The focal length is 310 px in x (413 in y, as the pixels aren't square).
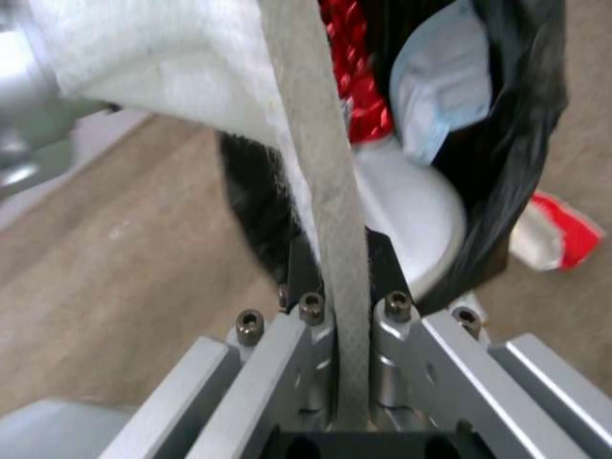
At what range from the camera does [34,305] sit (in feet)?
2.353

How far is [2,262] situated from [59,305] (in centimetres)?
22.7

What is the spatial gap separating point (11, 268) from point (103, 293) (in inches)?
11.60

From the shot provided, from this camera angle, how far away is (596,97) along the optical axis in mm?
600

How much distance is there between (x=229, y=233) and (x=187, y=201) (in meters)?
0.140

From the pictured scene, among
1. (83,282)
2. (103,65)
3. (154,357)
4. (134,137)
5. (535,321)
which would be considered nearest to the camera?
(103,65)

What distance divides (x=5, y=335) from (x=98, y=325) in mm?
236

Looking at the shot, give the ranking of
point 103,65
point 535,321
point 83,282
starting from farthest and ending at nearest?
point 83,282
point 535,321
point 103,65

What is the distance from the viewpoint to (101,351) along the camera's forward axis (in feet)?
2.100

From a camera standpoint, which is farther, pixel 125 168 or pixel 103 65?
pixel 125 168

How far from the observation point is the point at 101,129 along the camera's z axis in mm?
853

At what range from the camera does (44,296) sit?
72.1cm

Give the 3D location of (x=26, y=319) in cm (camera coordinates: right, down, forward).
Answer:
(-64.3, 15.5, 70.7)

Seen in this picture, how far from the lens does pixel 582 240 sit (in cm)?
49.0

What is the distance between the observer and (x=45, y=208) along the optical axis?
0.826 meters

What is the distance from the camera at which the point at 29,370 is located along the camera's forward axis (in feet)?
2.156

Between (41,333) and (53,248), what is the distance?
16.6cm

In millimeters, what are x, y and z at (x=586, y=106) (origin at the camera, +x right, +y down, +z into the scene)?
(534, -177, 599)

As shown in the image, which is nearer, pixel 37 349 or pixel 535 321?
pixel 535 321

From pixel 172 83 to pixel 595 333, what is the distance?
624 millimetres

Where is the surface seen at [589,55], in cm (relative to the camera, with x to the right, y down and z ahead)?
(57.2, -26.5, 63.6)

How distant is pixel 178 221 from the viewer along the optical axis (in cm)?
72.0

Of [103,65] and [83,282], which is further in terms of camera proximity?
[83,282]
